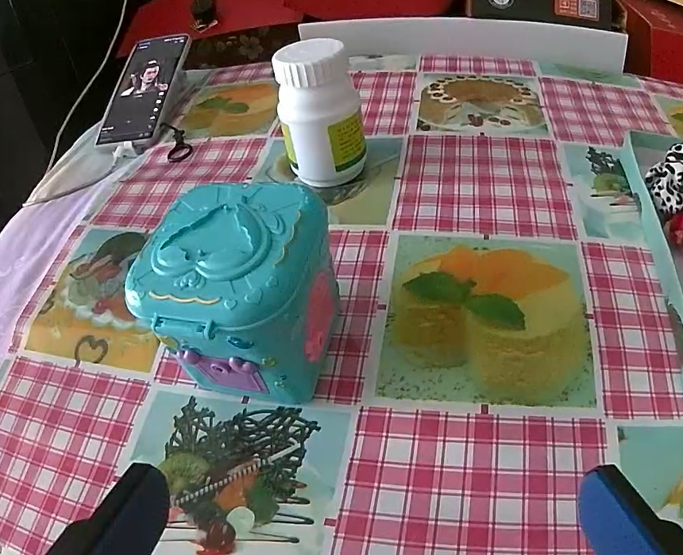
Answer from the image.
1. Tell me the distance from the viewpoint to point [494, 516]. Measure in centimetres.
18.3 centimetres
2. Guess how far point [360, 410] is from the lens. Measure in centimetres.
23.4 centimetres
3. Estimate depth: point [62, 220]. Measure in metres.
0.389 metres
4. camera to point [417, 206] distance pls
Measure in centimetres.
33.1 centimetres
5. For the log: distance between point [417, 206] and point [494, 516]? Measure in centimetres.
21.2 centimetres
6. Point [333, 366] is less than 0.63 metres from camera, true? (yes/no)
yes
